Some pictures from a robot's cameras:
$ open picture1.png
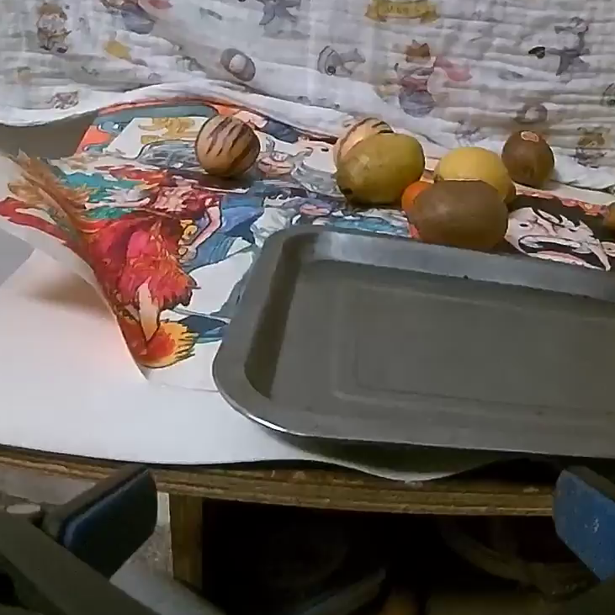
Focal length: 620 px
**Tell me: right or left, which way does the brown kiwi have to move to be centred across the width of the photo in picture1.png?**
left

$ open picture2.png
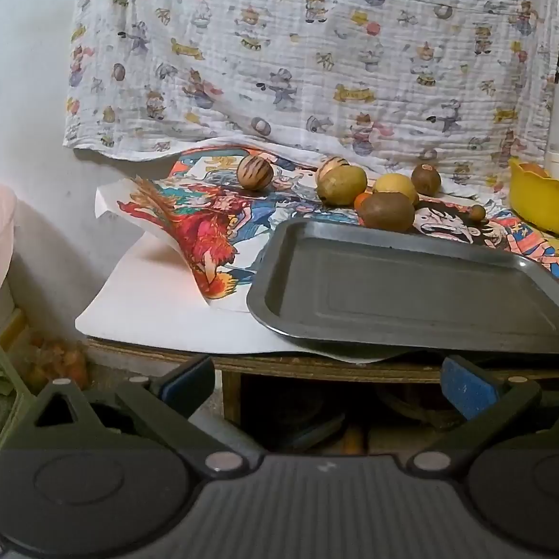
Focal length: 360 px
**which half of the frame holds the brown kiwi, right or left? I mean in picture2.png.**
right

